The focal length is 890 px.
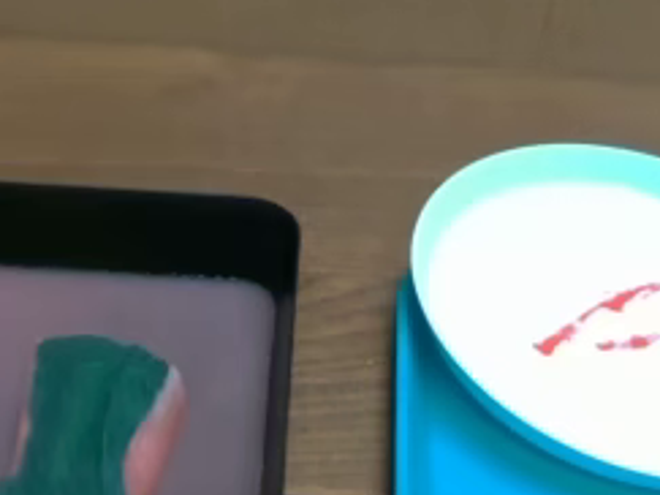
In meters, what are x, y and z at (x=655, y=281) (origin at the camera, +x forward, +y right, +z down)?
(0.379, 0.142, 0.014)

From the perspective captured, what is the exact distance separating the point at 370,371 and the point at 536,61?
1.127 ft

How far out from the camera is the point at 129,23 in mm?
604

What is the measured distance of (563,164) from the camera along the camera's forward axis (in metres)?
0.416

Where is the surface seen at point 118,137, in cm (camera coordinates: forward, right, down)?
(48.4, -11.5, -6.1)

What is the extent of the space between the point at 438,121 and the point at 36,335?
0.274 m

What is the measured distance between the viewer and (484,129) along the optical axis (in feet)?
1.716

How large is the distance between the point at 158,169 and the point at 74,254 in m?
0.092

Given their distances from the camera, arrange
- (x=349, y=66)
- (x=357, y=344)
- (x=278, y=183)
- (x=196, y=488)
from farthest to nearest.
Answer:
1. (x=349, y=66)
2. (x=278, y=183)
3. (x=357, y=344)
4. (x=196, y=488)

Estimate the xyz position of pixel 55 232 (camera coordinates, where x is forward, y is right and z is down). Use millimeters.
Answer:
(376, -115, -7)

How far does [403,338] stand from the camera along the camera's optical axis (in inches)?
13.28

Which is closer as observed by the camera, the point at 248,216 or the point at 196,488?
the point at 196,488

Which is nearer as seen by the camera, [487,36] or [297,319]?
[297,319]

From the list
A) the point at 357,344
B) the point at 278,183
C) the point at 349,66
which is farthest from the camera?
the point at 349,66

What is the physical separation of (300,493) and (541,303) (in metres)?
0.131

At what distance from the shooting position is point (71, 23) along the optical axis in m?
0.605

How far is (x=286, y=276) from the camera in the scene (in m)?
0.373

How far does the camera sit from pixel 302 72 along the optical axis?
1.875 ft

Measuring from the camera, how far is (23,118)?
0.494 metres

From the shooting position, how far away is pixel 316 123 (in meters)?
0.511

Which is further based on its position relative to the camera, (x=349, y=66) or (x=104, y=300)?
(x=349, y=66)

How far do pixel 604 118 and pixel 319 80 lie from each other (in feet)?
0.598

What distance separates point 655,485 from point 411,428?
83mm
